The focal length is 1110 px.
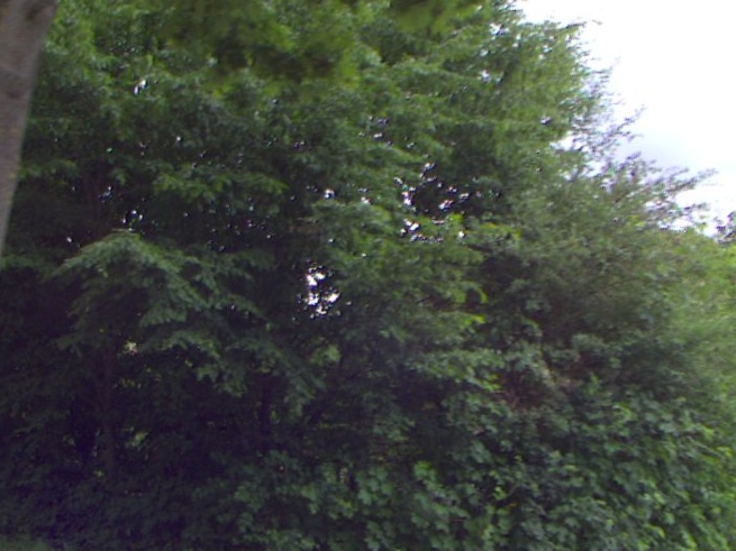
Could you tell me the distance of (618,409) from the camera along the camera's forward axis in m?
11.9

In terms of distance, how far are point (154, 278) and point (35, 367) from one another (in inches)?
158

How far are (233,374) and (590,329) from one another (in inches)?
182

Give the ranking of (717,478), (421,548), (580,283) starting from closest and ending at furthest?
(421,548) < (580,283) < (717,478)

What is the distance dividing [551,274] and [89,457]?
7.27 metres

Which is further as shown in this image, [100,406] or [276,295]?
[100,406]

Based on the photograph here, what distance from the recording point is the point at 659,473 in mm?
13103

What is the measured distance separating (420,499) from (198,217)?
3.79 meters

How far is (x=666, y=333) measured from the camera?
1233cm

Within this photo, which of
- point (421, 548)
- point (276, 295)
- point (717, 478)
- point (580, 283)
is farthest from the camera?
point (717, 478)

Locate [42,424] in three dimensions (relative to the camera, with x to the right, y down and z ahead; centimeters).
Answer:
(-380, 164, 1254)

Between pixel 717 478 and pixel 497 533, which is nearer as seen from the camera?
pixel 497 533

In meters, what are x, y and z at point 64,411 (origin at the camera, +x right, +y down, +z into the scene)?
(-3.63, 1.52, 12.92)

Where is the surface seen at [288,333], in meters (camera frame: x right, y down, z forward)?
(-0.96, 0.66, 13.45)

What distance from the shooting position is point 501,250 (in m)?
11.6

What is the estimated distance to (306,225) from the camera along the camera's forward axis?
1062 centimetres

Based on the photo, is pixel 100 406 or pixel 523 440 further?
pixel 100 406

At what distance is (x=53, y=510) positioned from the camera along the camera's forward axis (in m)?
13.4

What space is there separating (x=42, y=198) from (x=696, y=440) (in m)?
8.02

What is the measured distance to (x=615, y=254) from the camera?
1263 centimetres

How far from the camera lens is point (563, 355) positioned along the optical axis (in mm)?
12686

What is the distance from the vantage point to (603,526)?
12.6 metres

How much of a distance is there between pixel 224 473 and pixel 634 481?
5.06 m
